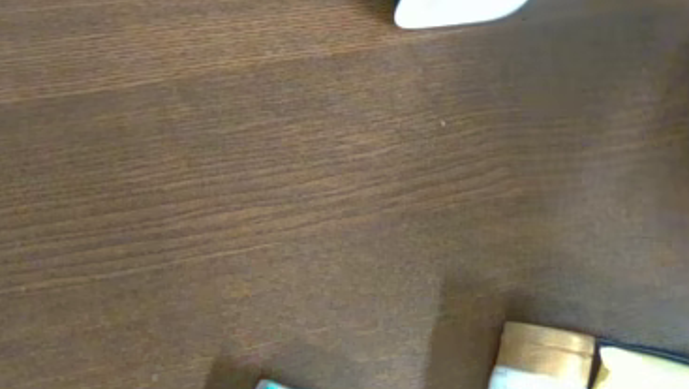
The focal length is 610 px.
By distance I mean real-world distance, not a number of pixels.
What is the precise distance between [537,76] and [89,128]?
285mm

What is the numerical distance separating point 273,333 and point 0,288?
14.7cm

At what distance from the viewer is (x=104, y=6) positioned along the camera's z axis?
34.9 centimetres

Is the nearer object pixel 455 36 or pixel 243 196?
pixel 243 196

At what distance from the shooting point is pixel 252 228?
34.5 centimetres

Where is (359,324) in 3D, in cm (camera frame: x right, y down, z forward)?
(0.8, 7.5, 35.0)

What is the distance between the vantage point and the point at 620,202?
41.7 cm

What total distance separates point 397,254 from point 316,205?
56 mm

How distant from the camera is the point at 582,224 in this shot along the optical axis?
1.331ft

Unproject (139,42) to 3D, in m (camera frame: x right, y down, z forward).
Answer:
(-0.119, -0.088, 0.350)

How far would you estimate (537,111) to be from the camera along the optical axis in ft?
1.359

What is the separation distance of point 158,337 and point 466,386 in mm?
181

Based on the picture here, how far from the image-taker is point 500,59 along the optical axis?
41.5cm

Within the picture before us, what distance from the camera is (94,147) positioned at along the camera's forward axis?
330 millimetres

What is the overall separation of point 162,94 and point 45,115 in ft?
0.213

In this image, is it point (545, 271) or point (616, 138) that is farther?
point (616, 138)

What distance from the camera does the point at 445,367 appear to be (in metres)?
0.359

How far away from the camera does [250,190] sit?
13.76 inches

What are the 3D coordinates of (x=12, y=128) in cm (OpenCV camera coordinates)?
(-18.2, -3.6, 32.0)

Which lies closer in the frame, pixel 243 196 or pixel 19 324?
pixel 19 324

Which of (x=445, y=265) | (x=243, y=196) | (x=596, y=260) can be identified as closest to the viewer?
(x=243, y=196)

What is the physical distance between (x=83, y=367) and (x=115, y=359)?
1.7 cm

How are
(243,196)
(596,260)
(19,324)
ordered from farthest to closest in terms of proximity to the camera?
(596,260) → (243,196) → (19,324)
